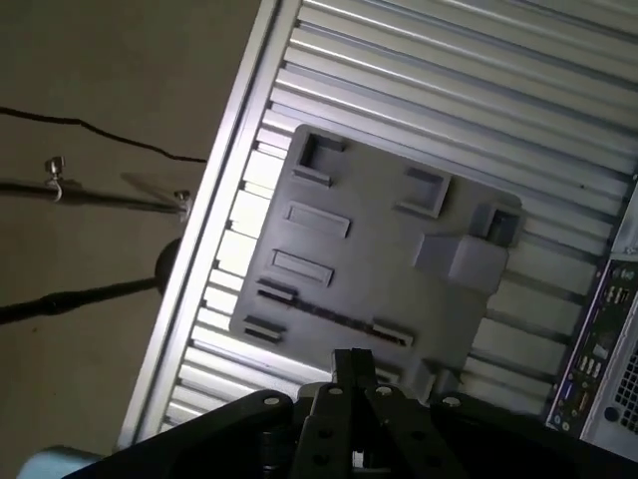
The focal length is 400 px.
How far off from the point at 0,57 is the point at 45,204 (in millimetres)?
470

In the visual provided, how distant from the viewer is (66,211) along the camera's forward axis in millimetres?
1194

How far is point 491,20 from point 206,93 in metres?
0.973

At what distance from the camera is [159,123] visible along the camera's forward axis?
3.839 feet

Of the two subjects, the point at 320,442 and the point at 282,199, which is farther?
the point at 282,199

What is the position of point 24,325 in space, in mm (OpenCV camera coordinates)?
(-913, 253, 1204)

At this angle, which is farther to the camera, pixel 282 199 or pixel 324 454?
pixel 282 199

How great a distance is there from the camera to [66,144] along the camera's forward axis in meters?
1.192

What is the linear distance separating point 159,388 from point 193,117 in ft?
3.162

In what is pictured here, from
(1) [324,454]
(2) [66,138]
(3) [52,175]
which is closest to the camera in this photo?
(1) [324,454]

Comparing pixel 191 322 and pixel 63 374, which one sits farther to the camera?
pixel 63 374

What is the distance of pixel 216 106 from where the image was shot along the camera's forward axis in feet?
3.804

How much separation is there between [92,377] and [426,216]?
125.1cm

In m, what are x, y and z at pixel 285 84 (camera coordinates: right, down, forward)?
(-0.032, -0.149, 0.367)

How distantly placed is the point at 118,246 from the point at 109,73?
0.524 meters

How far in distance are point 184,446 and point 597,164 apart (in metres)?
0.408

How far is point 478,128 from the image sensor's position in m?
0.359

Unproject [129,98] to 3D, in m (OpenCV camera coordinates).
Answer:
(-0.573, -0.437, 1.174)

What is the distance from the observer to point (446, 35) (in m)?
0.357

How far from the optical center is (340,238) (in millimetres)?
357

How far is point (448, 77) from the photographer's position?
35.8 cm

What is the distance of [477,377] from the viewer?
36.6 cm

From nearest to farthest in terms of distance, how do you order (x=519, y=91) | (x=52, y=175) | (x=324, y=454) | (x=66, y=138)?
(x=324, y=454) < (x=519, y=91) < (x=52, y=175) < (x=66, y=138)
